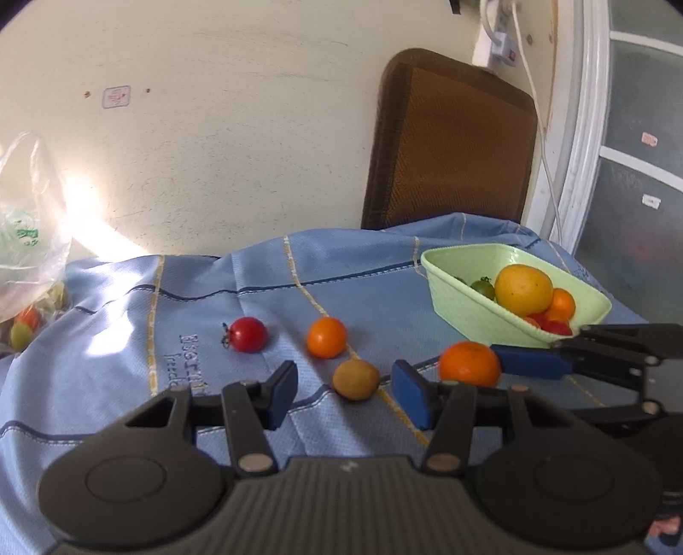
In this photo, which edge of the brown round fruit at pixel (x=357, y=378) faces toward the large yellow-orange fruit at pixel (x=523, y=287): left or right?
Right.
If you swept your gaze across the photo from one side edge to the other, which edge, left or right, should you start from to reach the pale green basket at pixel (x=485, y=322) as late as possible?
Left.
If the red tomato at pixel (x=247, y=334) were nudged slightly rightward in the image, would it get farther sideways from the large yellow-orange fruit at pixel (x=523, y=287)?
No.
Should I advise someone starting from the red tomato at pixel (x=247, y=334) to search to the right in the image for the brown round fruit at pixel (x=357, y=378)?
Yes.
